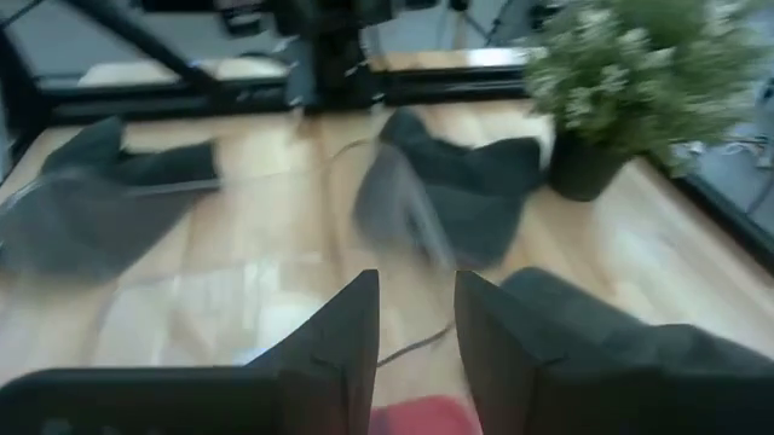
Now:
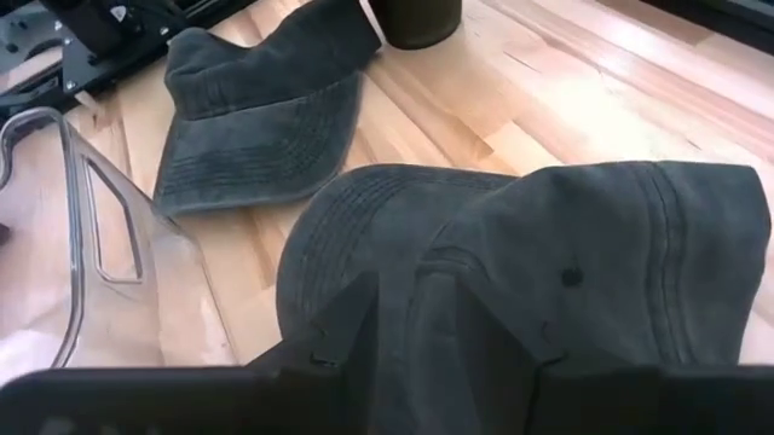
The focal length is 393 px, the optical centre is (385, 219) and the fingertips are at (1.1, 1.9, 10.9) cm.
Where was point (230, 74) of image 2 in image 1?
[455, 163]
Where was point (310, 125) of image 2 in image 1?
[493, 219]
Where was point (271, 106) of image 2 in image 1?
[473, 195]
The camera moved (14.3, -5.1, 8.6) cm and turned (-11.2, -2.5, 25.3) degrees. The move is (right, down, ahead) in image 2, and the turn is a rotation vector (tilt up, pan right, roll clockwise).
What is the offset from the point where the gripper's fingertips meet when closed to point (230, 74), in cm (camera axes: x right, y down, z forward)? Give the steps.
In image 1: (455, 163)
Lens distortion: small
With the camera's turn undone = (455, 163) rotated by (11.2, 2.5, -25.3) degrees = (427, 52)
Parallax in x = 427 − 230 = 197 px
Pixels from centre = 427 − 385 = 42 px
Depth = (focal length × move right − pixels from centre × move ahead) ÷ parallax = (393 × 14.3 − 42 × 8.6) ÷ 197 = (5619.9 − 361.2) ÷ 197 = 5258.7 ÷ 197 = 26.7 cm
Right of the camera ≈ -10.6 cm
Down from the camera ≈ -10.0 cm
Offset = (right, down, depth) − fingertips = (-10.6, -10.0, 26.7) − (1.1, 1.9, 10.9) = (-11.7, -11.9, 15.8) cm
Between the fingers? no
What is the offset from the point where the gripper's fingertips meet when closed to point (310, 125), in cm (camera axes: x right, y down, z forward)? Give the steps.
In image 1: (493, 219)
Lens distortion: small
With the camera's turn undone = (493, 219) rotated by (11.2, 2.5, -25.3) degrees = (487, 91)
Parallax in x = 487 − 310 = 177 px
Pixels from centre = 487 − 385 = 102 px
Depth = (focal length × move right − pixels from centre × move ahead) ÷ parallax = (393 × 14.3 − 102 × 8.6) ÷ 177 = (5619.9 − 877.2) ÷ 177 = 4742.7 ÷ 177 = 26.8 cm
Right of the camera = (x − centre x) × depth ÷ focal length = (310 − 385) × 26.8 ÷ 393 = -5.1 cm
Down from the camera = (y − centre y) × depth ÷ focal length = (125 − 219) × 26.8 ÷ 393 = -6.4 cm
Offset = (right, down, depth) − fingertips = (-5.1, -6.4, 26.8) − (1.1, 1.9, 10.9) = (-6.2, -8.3, 15.9) cm
Between the fingers? no
